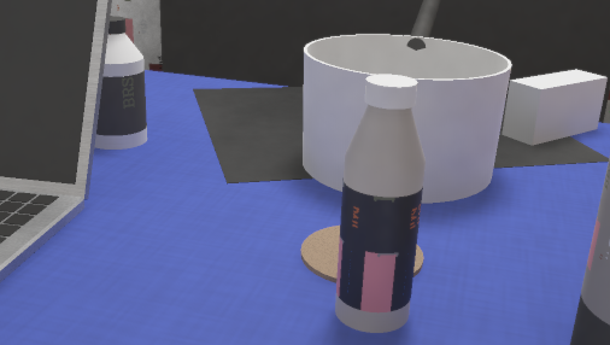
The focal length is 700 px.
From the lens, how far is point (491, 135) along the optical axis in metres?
0.642

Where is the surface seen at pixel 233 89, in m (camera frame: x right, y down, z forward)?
(-0.098, -0.113, 0.962)

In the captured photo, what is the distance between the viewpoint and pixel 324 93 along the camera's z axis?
0.630 metres

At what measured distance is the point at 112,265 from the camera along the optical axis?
1.667 feet

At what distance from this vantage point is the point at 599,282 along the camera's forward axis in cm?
38.9

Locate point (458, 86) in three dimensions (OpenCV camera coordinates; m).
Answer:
(0.131, -0.073, 0.592)

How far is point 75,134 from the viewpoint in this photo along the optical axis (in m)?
0.592

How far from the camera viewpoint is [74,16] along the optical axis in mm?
597

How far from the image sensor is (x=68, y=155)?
1.941 feet

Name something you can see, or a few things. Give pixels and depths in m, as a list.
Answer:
- pot (439, 111): 0.597 m
- bottle (122, 93): 0.710 m
- block (553, 106): 0.794 m

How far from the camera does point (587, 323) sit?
403 mm
